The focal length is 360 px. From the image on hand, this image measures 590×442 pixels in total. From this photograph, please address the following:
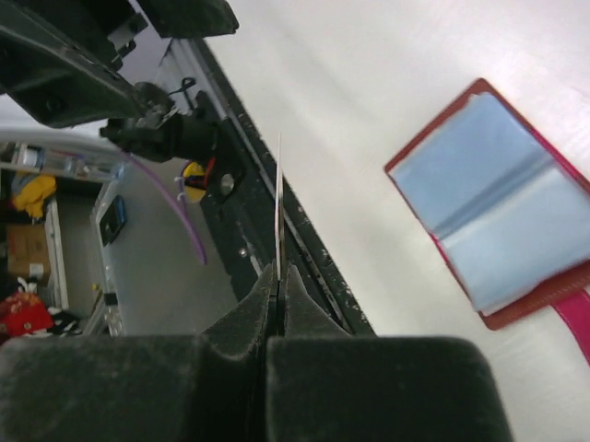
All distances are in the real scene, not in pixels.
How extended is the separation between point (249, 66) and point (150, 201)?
1.145 feet

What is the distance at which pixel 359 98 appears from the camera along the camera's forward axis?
35.7 cm

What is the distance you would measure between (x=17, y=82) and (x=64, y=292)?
2374mm

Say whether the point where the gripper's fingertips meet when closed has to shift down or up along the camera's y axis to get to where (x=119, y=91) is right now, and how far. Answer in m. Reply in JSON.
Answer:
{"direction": "up", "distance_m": 0.074}

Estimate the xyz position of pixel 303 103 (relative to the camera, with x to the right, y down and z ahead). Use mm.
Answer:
(7, -137, 415)

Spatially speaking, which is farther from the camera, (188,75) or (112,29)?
(188,75)

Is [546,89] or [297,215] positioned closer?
[546,89]

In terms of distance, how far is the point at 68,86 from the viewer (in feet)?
0.55

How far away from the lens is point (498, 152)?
0.833 feet

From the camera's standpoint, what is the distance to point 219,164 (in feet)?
1.71

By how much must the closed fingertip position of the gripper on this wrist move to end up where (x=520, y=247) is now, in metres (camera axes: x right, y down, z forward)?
(0.154, -0.004, 0.088)

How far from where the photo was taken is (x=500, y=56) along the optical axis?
0.27m

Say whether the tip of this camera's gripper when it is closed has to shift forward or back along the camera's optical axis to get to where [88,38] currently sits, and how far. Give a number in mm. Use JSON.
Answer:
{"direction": "forward", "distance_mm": 50}

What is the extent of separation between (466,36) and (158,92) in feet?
1.15

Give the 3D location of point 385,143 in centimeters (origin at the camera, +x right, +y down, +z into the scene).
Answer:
(8.1, -7.3, 33.2)

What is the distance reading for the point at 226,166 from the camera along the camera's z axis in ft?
1.67

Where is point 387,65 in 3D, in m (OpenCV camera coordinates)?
(0.084, -0.147, 0.336)

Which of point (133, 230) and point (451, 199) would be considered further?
point (133, 230)

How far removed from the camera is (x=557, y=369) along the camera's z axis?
22.8cm

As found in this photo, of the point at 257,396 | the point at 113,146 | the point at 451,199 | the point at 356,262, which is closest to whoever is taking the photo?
the point at 257,396

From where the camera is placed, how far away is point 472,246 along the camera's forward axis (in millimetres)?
262

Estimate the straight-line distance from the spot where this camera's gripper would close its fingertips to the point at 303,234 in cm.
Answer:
25.2

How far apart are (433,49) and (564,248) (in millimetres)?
191

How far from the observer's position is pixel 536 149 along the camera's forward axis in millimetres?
238

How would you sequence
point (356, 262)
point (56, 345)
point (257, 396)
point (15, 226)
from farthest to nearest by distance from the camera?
point (15, 226) > point (356, 262) > point (257, 396) > point (56, 345)

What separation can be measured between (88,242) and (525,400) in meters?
2.95

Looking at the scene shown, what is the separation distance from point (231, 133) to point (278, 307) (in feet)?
1.46
